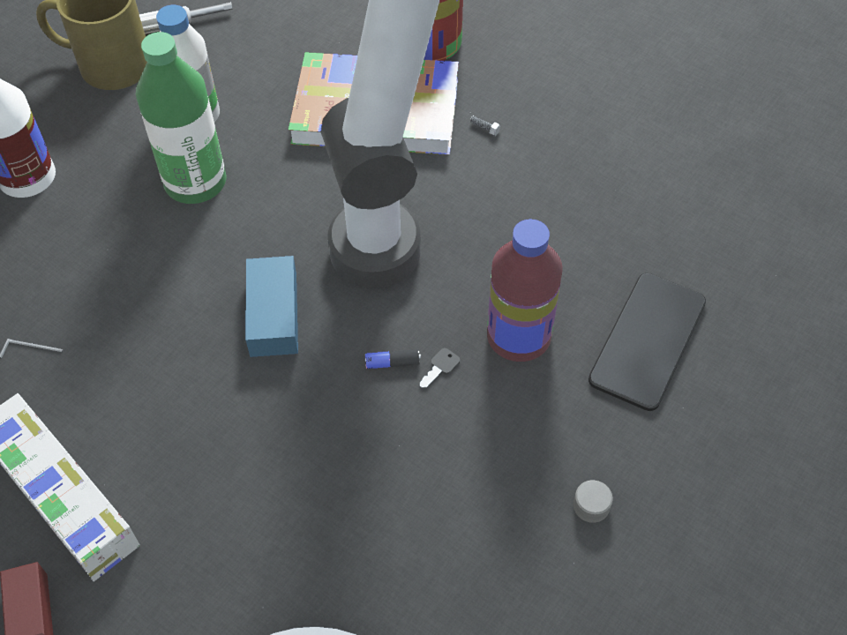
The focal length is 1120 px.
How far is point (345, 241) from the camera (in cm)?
108.2
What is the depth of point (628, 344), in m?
1.05
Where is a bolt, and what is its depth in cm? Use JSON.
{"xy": [486, 125], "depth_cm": 119.9}
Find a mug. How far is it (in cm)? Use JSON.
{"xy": [101, 41], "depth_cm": 118.6}
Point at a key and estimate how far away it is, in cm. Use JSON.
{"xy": [440, 366], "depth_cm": 104.0}
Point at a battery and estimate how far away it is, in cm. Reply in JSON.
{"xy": [393, 359], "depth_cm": 103.4}
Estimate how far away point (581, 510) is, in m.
0.95
